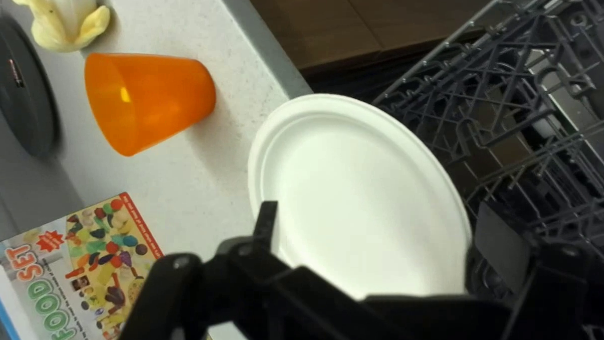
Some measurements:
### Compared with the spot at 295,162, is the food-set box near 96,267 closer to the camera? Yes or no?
no

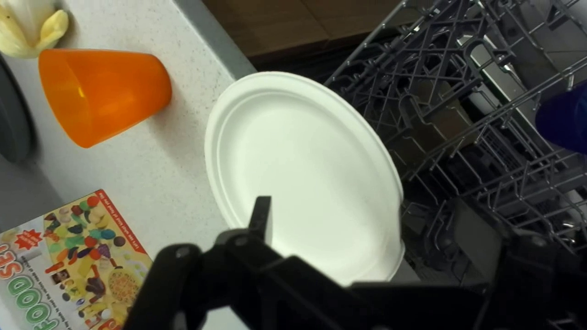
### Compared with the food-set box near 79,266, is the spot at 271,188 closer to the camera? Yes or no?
yes

